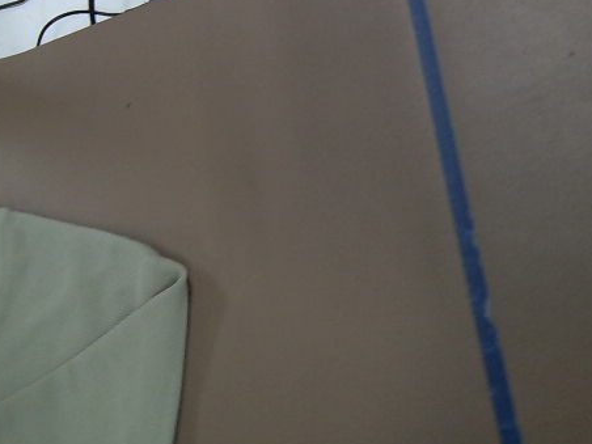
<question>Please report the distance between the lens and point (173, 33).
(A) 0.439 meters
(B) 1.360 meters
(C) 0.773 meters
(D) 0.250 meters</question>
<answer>(A)</answer>
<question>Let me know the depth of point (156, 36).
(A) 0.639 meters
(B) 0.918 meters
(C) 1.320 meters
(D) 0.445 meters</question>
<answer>(D)</answer>
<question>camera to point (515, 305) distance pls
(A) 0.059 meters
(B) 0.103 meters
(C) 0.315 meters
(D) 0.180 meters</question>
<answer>(C)</answer>
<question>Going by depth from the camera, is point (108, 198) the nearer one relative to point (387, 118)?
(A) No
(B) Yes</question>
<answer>(A)</answer>
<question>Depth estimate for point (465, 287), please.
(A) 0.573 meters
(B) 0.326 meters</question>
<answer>(B)</answer>
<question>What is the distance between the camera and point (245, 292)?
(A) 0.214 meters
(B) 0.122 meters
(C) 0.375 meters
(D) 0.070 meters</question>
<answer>(C)</answer>
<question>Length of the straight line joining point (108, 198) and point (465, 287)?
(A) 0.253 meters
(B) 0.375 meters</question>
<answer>(A)</answer>
